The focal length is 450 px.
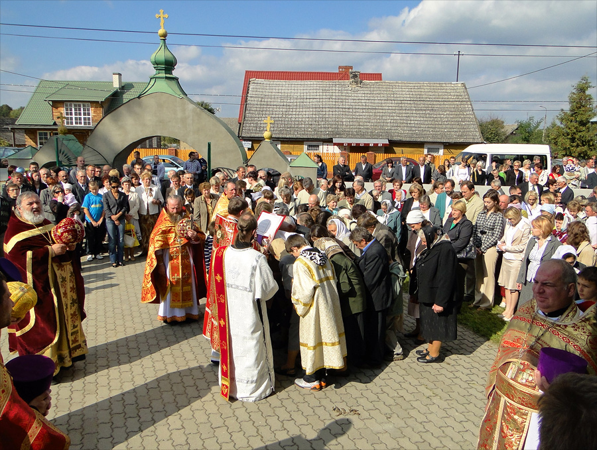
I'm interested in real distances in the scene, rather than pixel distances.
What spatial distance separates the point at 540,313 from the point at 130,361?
4576 millimetres

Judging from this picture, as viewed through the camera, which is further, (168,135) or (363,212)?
(168,135)

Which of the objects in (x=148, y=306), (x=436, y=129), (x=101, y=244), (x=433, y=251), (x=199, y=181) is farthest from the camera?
(x=436, y=129)

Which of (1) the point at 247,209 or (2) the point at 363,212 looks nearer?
(1) the point at 247,209

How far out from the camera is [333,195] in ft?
28.4

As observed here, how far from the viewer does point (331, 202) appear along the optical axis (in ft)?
27.1

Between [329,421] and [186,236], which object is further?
[186,236]

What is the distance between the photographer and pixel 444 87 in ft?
107

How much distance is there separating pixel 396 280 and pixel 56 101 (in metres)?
41.2

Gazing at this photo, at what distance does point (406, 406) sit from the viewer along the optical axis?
4.62 m

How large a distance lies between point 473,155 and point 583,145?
1722 centimetres

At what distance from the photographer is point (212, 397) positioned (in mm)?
4688

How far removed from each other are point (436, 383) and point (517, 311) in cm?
247

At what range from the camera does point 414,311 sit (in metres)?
6.32

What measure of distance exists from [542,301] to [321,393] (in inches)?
106

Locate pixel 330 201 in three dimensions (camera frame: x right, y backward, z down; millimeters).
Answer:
(579, -8305, -427)

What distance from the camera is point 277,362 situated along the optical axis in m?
5.51

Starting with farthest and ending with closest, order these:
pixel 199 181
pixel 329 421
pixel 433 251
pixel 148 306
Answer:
pixel 199 181 > pixel 148 306 > pixel 433 251 > pixel 329 421

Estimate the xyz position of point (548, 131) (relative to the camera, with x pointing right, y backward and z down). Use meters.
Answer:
(24.22, -43.69, -9.05)

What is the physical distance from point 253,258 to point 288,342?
4.31 ft

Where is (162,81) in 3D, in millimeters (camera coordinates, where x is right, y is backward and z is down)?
(-3517, -11711, -3714)

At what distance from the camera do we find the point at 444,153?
30.0 metres

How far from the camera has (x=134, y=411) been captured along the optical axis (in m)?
4.41
